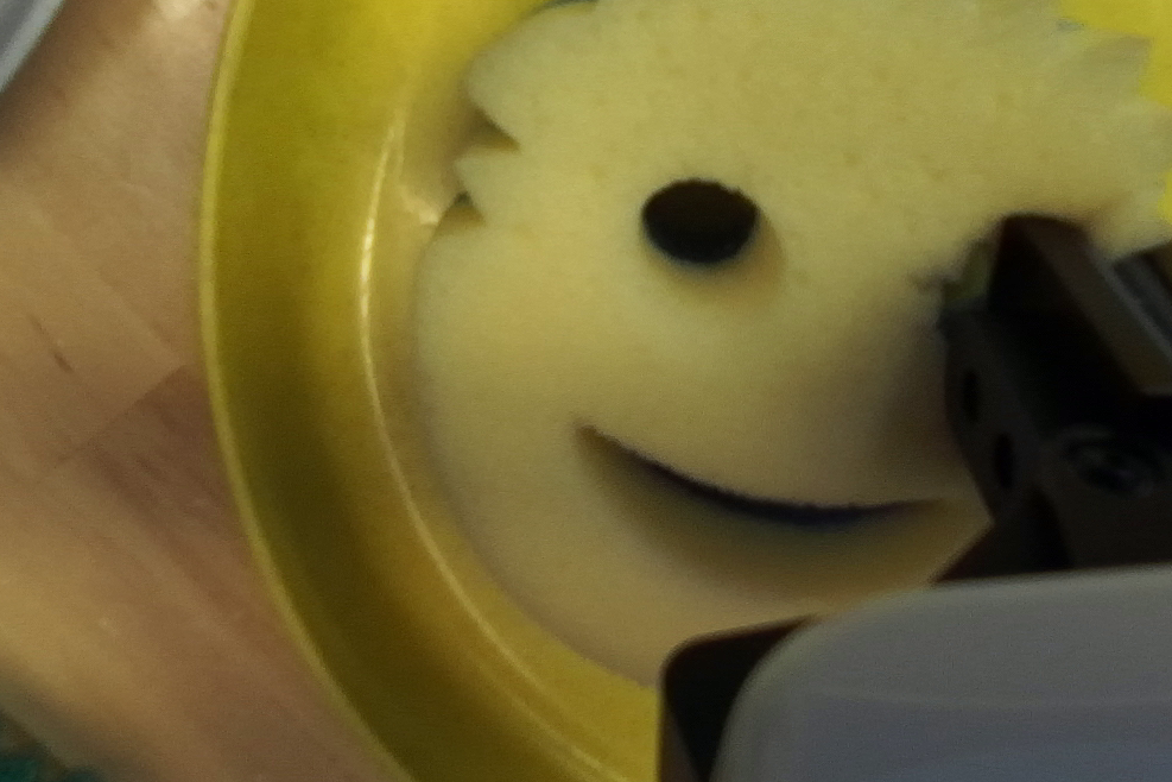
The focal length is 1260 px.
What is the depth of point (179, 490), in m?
0.210
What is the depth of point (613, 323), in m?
0.157
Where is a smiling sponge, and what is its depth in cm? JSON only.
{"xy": [783, 112], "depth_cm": 14.5}
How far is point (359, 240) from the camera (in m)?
0.191
